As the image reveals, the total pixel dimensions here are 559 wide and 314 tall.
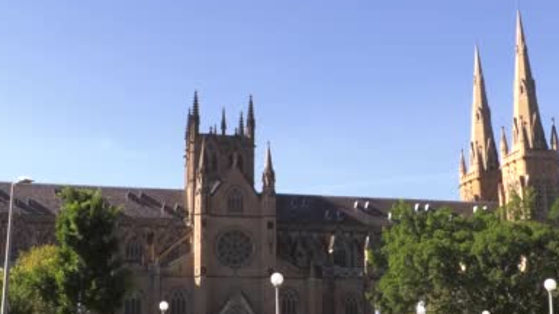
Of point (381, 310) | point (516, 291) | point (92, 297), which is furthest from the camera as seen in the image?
point (381, 310)

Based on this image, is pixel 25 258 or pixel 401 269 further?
pixel 25 258

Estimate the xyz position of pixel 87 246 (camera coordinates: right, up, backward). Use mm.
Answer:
(-10012, -4674, -39602)

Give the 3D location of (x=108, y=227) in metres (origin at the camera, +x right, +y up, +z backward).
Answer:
(-9.13, -3.76, -40.41)

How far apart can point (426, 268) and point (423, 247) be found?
1776 millimetres

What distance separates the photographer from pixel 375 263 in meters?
73.1

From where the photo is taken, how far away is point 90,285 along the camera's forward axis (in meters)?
39.2

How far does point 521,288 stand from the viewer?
57.7 meters

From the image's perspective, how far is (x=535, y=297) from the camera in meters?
58.3

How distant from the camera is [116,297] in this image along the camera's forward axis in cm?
4006

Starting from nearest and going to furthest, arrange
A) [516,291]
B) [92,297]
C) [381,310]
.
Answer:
[92,297] < [516,291] < [381,310]

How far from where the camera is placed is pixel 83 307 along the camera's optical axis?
39.9 metres

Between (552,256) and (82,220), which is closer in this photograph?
(82,220)

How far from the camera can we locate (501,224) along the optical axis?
60.7 m

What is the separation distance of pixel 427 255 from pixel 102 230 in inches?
1115

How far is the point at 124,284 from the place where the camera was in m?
40.6

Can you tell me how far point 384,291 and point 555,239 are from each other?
48.8 feet

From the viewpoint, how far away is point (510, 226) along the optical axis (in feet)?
196

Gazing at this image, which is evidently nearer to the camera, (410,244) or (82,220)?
(82,220)

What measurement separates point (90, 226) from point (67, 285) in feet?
10.7

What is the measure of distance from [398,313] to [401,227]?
744 centimetres

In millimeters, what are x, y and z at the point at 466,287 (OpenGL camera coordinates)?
(14623, -10148, -58722)

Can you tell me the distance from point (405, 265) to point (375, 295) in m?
9.82
